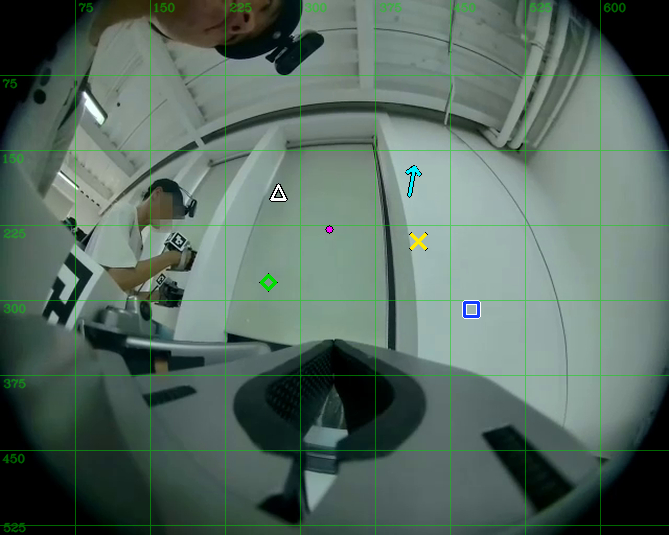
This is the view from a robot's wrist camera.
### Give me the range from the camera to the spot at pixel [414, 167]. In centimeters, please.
Around 62.7 centimeters

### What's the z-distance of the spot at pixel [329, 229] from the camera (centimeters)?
Around 75.4 centimeters

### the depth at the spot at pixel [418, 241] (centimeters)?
Around 47.1 centimeters

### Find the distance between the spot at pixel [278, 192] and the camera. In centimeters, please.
Around 88.2 centimeters

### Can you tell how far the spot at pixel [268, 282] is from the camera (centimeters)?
Around 67.3 centimeters

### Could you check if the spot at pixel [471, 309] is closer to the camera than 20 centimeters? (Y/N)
N

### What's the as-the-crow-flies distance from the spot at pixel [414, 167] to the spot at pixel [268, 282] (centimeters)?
Around 86.1 centimeters

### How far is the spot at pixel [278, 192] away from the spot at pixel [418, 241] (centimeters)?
Around 82.5 centimeters

